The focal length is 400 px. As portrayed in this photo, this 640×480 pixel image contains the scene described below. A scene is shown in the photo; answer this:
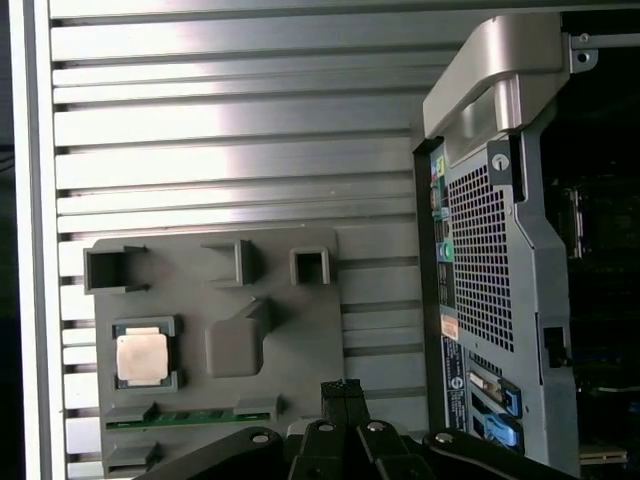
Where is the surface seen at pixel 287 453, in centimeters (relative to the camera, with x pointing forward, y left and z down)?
(10.7, 0.8, 5.7)

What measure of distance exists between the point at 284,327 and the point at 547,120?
25.2 cm

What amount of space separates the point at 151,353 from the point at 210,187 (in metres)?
0.154

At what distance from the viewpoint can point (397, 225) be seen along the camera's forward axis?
0.364 metres

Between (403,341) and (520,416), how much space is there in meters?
0.152

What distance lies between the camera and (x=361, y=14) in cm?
36.9

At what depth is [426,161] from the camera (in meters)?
0.347

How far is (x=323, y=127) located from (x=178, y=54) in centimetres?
15.1

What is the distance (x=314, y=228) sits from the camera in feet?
1.179

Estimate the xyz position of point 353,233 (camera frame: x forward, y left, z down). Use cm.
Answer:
(36.3, -3.2, -1.0)

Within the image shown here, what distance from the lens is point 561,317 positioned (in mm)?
194

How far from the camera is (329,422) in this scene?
0.114 meters

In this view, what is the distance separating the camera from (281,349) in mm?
353

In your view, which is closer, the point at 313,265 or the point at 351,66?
the point at 313,265

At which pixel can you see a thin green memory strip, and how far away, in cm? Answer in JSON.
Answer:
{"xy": [191, 418], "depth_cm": 33.7}

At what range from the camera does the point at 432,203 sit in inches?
13.37
